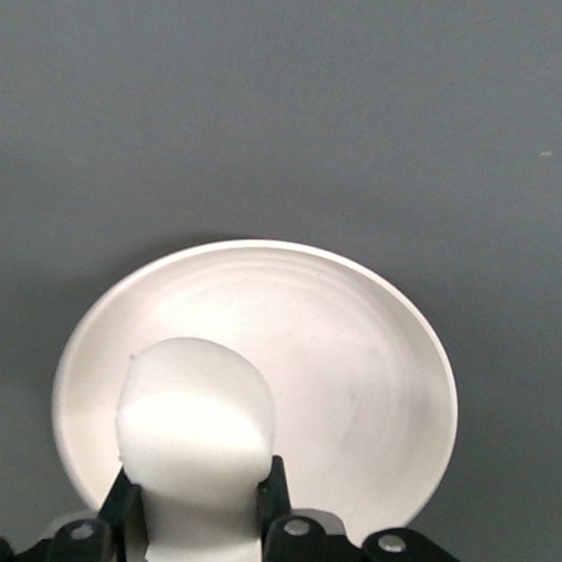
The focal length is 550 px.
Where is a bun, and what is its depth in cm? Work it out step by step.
Pixel: (193, 418)
Opposite edges: (120, 456), (271, 456)
Apparent size = 271 - 120 = 151 px
Real size ≈ 3.9 cm
Depth = focal length * real size / apparent size = 550 * 3.9 / 151 = 14.2 cm
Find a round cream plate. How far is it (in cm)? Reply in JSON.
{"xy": [348, 368], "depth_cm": 28.2}
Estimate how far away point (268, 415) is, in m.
0.15
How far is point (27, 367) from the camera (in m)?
0.30
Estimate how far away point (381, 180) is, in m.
0.25
